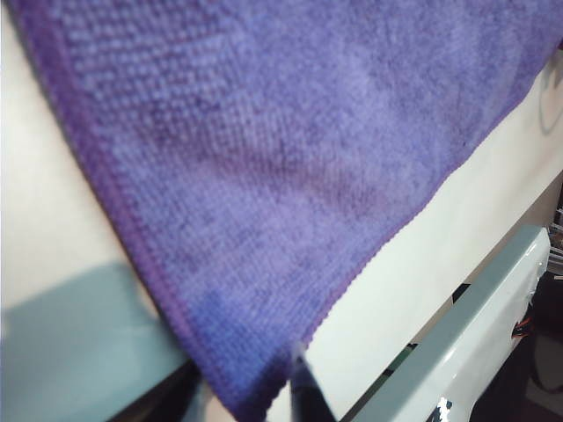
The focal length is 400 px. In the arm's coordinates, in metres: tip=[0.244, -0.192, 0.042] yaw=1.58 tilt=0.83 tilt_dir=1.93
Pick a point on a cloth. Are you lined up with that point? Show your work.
Cloth: pixel (257, 142)
Where the gripper would land if lowered straight down: (233, 360)
Error right in the picture ≈ 0.004 m
Error up in the picture ≈ 0.054 m
Picture right, in the arm's axes = (cos(yaw), sin(yaw)) = (cos(1.58), sin(1.58)) = (-0.009, 1.000)
Picture up, in the arm's axes = (-sin(yaw), cos(yaw)) = (-1.000, -0.009)
Move = error right × picture right + error up × picture up = 0.004 × (-0.009, 1.000) + 0.054 × (-1.000, -0.009) = (-0.054, 0.004) m
New position = tip + move = (0.244, -0.192) + (-0.054, 0.004) = (0.190, -0.188) m
Distance to move = √((-0.054)² + 0.004²) = 0.054 m
Lined up (within 0.02 m)? 0.054 ≥ 0.02, so no
